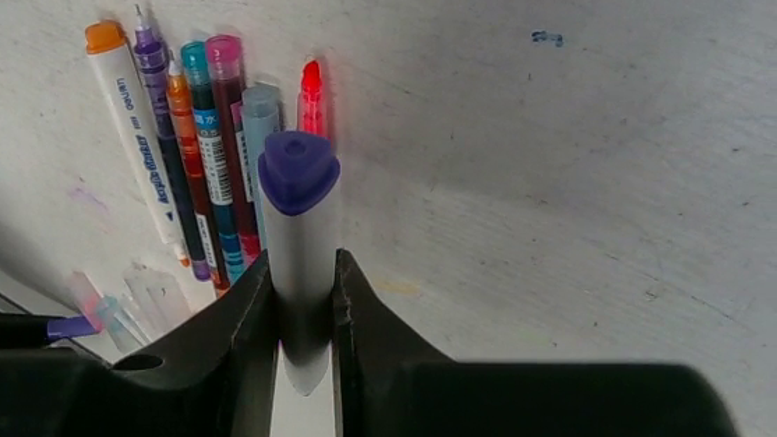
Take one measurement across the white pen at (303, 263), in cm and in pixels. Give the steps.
Physical size ~ 1.4 cm
Endpoints: (269, 263), (335, 263)
Apparent size = 335 - 269 = 66 px
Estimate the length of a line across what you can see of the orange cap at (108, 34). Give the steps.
Physical size ~ 1.2 cm
Endpoints: (87, 39), (123, 32)
Apparent size = sqrt((123 - 87)**2 + (39 - 32)**2) = 37 px
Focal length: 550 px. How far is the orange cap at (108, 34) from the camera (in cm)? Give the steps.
Distance from the camera = focal length * physical size / apparent size = 550 * 1.2 / 37 = 17.8 cm
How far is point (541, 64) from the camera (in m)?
0.124
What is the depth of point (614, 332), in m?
0.162
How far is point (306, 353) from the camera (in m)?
0.133
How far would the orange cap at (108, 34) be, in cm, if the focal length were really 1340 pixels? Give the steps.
Distance from the camera = focal length * physical size / apparent size = 1340 * 1.2 / 37 = 43.5 cm
